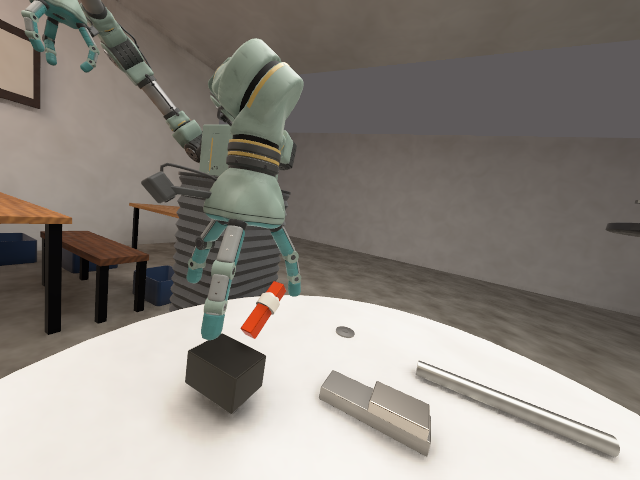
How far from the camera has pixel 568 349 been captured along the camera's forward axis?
2466 millimetres

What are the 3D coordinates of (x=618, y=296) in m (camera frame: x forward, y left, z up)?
(4.482, -5.691, -1.077)

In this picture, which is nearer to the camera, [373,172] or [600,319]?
[600,319]

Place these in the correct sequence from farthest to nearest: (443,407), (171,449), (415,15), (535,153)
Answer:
(535,153) → (415,15) → (443,407) → (171,449)

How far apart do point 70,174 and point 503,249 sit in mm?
7582

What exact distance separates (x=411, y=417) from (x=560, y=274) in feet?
21.667

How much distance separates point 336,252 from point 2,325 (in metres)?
5.085

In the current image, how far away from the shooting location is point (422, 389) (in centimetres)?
43.1

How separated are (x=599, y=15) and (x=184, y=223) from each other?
3.893 metres

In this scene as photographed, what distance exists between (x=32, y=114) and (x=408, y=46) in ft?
14.356

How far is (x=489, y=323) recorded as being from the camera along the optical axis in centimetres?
283.3

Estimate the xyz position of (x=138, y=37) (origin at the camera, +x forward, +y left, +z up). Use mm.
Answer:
(3233, 2496, 2785)

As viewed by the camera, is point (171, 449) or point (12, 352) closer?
point (171, 449)

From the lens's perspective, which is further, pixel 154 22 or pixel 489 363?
pixel 154 22

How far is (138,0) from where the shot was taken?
2.899 meters

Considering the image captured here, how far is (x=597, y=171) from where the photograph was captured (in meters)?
4.514

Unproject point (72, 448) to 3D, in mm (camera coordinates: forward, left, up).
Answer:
(253, 266, -224)

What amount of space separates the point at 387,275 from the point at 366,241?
2.201m

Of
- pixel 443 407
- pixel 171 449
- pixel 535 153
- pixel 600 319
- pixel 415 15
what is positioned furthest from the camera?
pixel 535 153

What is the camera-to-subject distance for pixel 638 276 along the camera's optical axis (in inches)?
171.54

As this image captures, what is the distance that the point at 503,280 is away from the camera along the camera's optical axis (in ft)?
17.173

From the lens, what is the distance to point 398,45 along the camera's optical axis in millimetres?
2941

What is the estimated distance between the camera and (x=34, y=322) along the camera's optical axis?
5.064ft
